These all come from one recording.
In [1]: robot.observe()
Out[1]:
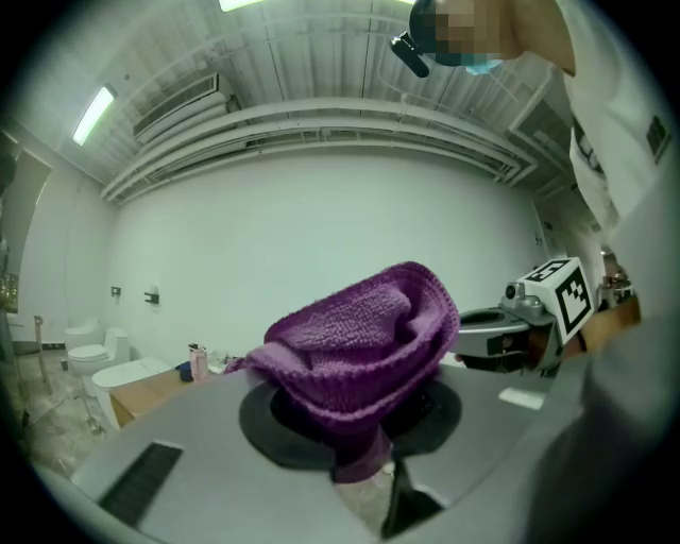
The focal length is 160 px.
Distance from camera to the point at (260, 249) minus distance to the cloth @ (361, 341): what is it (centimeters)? 114.3 centimetres.
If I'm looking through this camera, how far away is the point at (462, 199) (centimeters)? 128.3 centimetres.
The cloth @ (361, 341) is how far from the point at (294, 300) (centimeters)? 112.4 centimetres.
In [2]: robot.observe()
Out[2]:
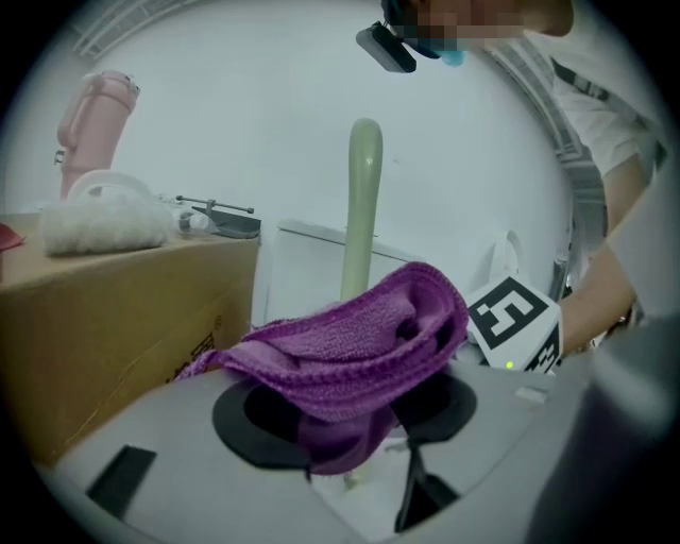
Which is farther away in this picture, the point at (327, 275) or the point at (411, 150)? The point at (411, 150).
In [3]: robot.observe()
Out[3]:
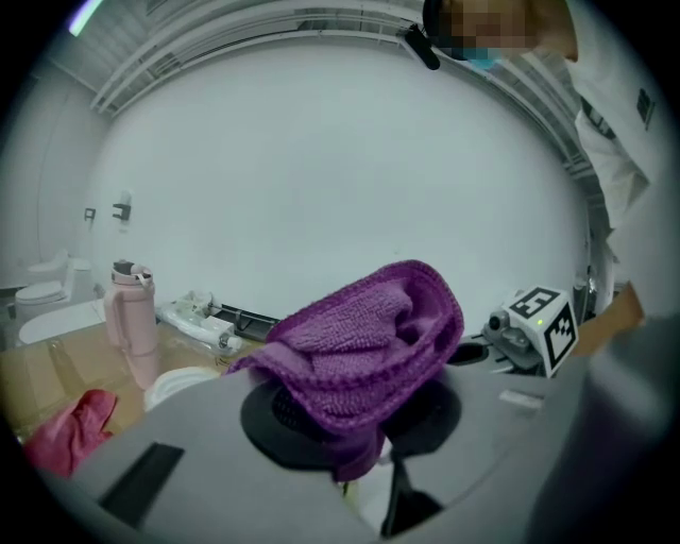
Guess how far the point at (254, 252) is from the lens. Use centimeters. 60.7 centimetres.
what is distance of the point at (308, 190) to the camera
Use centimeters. 59.8 centimetres.
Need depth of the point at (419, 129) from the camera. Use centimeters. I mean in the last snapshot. 58.3 centimetres.
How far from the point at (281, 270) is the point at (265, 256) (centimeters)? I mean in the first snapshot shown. 18.6 centimetres.
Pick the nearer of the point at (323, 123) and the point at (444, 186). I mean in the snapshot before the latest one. The point at (323, 123).
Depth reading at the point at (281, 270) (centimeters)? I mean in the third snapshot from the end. 117.1 centimetres.
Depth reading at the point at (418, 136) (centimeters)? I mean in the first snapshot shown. 119.6 centimetres.
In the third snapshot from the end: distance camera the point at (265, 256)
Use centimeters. 119.9 centimetres.
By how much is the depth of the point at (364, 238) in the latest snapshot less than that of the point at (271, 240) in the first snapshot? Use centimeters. 62.0 centimetres.
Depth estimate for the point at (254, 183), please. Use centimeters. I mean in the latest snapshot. 59.8 centimetres.
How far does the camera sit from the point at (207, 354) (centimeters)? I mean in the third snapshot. 37.3 centimetres.
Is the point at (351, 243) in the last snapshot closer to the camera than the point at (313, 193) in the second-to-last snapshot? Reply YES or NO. NO.
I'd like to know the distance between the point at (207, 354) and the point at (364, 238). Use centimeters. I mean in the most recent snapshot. 66.9 centimetres.
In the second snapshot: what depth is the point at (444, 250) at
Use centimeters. 63.6 centimetres.
